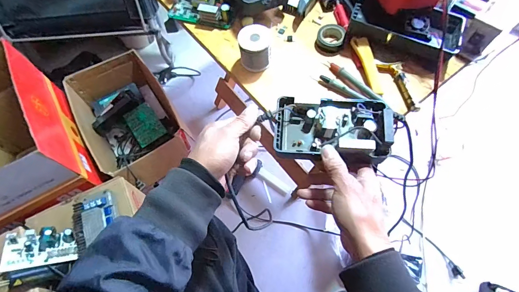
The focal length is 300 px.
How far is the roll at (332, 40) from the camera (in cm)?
52.0
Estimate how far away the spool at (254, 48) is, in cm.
49.7
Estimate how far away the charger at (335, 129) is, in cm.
42.5
